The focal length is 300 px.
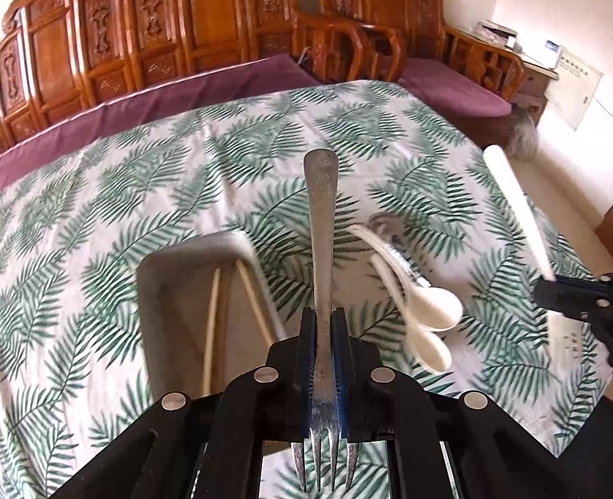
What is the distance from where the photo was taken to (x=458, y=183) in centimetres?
43.8

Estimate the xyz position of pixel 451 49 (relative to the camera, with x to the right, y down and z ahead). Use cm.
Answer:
(73.1, -103.0, 115.3)

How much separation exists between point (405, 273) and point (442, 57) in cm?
151.0

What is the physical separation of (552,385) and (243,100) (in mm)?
730

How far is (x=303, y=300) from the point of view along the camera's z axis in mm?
310

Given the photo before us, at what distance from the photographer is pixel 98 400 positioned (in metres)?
0.23

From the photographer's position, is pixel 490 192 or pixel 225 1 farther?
pixel 225 1

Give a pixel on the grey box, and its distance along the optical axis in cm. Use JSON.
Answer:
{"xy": [164, 267], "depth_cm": 29.1}

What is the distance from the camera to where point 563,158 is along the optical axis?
1213mm

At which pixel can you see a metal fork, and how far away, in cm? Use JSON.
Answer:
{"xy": [322, 228], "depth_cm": 14.9}

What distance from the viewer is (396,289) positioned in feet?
1.02

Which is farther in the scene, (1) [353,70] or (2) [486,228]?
(1) [353,70]

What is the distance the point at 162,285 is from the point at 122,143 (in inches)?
14.96

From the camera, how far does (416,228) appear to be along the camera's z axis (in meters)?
0.38

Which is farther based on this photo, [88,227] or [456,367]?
[88,227]

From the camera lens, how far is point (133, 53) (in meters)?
0.84

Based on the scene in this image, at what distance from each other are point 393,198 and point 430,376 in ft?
0.81

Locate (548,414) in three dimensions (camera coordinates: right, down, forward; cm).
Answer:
(26.9, 19.1, 21.6)

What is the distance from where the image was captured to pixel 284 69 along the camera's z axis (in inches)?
37.84
